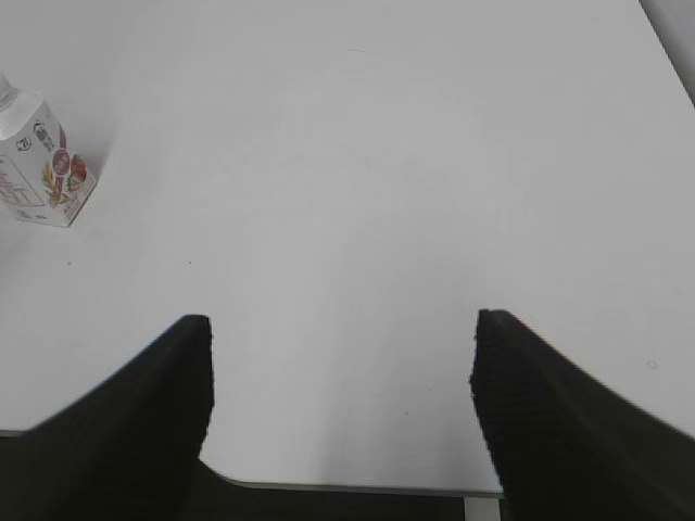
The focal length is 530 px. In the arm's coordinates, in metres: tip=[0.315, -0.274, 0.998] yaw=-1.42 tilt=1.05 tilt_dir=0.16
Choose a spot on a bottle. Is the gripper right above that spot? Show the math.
Bottle: pixel (47, 183)
Spot straight below the gripper: (349, 519)
Offset right in the picture: about -0.225 m
Offset up in the picture: about 0.228 m
Picture right, in the arm's axes = (cos(yaw), sin(yaw)) = (cos(-1.42), sin(-1.42)) = (0.150, -0.989)
Picture up, in the arm's axes = (-sin(yaw), cos(yaw)) = (0.989, 0.150)
Move = offset right * picture right + offset up * picture up = -0.225 * (0.150, -0.989) + 0.228 * (0.989, 0.150) = (0.192, 0.257) m
New position = tip + move = (0.315, -0.274) + (0.192, 0.257) = (0.507, -0.017) m
Length of the move = sqrt(0.192^2 + 0.257^2) = 0.321 m
Lined up (within 0.02 m)? 0.321 >= 0.02, so no
